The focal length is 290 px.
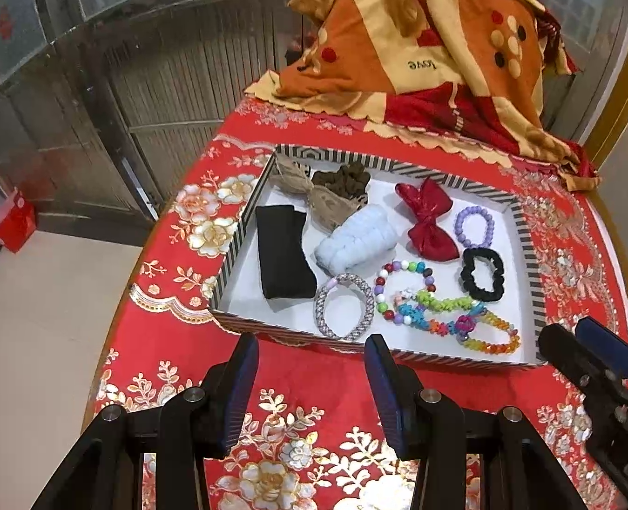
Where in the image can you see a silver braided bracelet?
(321, 309)

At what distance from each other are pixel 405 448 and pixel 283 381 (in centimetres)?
18.6

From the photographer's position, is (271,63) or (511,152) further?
(271,63)

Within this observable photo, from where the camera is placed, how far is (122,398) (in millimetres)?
206

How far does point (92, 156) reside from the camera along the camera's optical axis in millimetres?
904

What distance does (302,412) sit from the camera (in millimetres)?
216

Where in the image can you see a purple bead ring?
[458,223]

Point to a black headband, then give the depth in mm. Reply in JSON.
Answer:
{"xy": [284, 258], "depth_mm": 257}

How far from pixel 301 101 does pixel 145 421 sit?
517mm

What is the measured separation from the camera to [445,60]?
1.390 ft

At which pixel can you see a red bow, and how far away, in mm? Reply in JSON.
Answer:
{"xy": [428, 221], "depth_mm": 302}

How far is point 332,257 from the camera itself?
0.262 metres

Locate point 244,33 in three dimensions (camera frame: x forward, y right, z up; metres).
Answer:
(0.574, -0.177, 0.587)

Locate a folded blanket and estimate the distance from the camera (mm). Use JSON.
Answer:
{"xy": [430, 63], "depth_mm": 433}

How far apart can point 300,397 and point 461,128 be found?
0.491 metres

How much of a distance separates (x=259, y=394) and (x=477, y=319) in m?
0.226

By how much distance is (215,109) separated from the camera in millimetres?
796

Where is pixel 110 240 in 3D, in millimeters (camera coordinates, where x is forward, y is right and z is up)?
(1291, -1119, 100)

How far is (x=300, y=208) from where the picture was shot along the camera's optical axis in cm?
33.1

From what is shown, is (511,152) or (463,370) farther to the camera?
(511,152)

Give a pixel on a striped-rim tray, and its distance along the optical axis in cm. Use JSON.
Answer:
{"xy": [527, 249], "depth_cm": 27.9}

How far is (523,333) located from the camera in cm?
24.7
